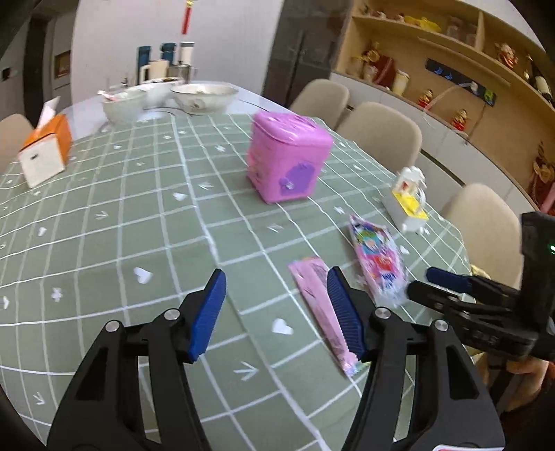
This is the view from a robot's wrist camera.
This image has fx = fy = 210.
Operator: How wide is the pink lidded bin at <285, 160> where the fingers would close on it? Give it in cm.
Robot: The pink lidded bin at <285, 160> is roughly 9.3 cm across.
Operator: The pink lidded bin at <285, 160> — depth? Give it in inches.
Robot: Along the camera's viewing axis, the pink lidded bin at <285, 160> is 8.3 in out.
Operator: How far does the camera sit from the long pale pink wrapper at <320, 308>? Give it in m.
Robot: The long pale pink wrapper at <320, 308> appears at a camera distance of 0.170 m.
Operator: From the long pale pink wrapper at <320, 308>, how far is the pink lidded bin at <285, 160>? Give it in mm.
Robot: Between the long pale pink wrapper at <320, 308> and the pink lidded bin at <285, 160>, the distance is 147 mm.
